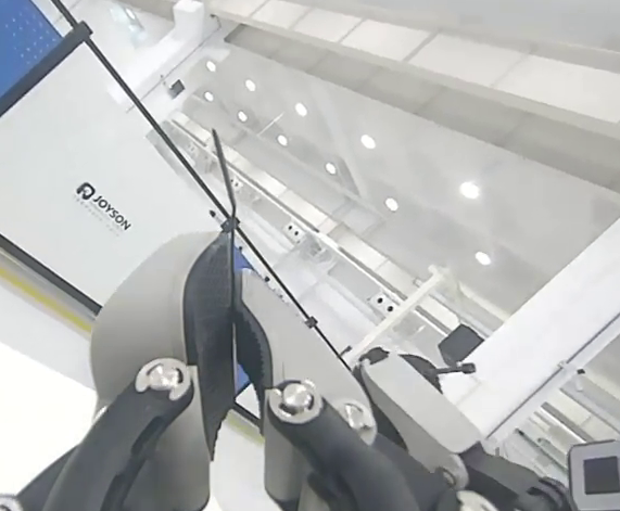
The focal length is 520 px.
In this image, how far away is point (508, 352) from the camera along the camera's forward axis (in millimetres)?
3043

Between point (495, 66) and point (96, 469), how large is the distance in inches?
166.90

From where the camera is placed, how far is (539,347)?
298.7 cm

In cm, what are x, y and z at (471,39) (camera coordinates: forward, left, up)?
(411.3, -122.6, 166.8)

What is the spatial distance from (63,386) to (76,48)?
1.929 metres

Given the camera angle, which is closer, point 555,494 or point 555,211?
point 555,494

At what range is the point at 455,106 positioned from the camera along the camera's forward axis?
4517mm

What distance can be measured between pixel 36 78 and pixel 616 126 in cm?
322.1

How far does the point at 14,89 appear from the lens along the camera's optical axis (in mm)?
1953

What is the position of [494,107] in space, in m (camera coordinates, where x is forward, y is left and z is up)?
(4.208, -1.426, 1.159)

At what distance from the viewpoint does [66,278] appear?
2563 mm

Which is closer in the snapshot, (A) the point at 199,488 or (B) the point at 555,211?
(A) the point at 199,488

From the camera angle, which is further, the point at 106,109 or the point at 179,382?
the point at 106,109

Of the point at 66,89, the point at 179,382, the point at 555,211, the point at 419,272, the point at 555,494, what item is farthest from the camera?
the point at 419,272

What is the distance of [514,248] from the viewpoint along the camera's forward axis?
4.997 meters

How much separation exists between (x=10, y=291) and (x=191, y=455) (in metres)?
2.577

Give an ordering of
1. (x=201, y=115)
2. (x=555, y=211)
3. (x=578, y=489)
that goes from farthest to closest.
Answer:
1. (x=201, y=115)
2. (x=555, y=211)
3. (x=578, y=489)

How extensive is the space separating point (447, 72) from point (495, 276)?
7.441ft

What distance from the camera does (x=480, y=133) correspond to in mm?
4504

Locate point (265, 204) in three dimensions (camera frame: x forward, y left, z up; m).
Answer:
(6.356, 0.576, 0.645)

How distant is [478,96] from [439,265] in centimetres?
216.7

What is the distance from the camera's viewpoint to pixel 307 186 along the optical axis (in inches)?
257.80

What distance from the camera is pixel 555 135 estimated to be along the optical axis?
12.969 feet
